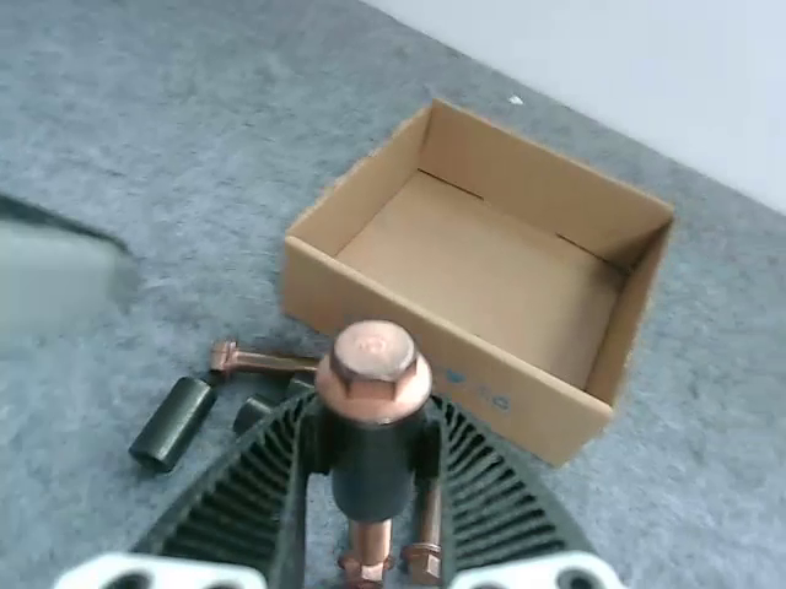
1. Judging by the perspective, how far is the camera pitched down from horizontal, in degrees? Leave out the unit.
49
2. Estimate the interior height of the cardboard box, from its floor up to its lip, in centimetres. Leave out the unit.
5
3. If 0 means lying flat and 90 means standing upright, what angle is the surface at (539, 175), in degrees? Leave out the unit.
90
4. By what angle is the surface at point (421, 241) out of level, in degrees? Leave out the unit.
1
